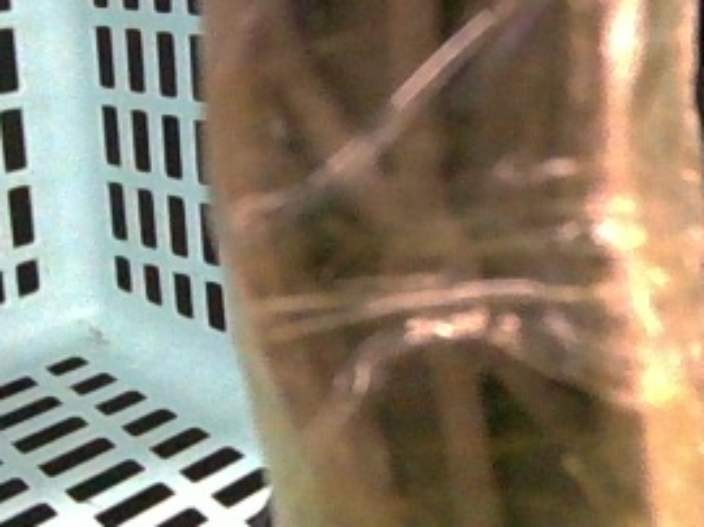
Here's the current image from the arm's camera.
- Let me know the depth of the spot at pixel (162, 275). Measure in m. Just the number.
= 0.347
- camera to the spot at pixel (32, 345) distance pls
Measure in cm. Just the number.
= 35.3
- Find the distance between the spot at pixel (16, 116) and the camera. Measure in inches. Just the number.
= 13.1
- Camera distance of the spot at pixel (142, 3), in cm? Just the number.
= 31.7
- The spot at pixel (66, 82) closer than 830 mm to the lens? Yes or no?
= yes
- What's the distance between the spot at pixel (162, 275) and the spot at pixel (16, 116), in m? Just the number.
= 0.070
